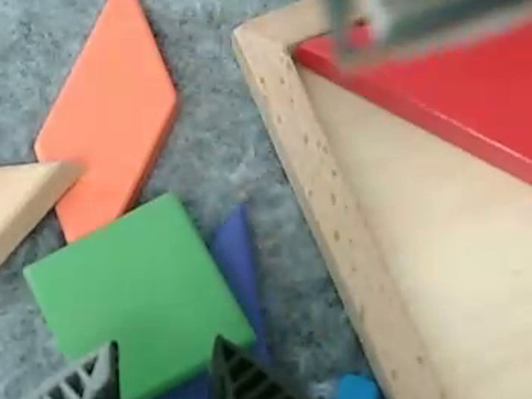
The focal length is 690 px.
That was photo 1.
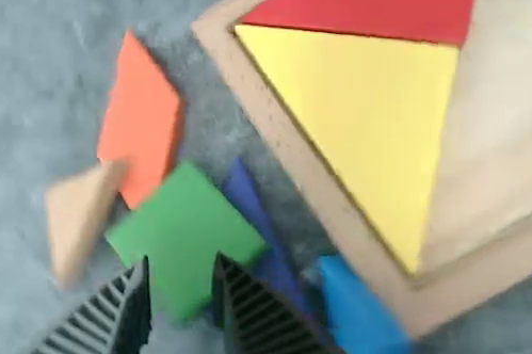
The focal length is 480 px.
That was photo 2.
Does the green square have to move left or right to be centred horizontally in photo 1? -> right
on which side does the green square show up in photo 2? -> left
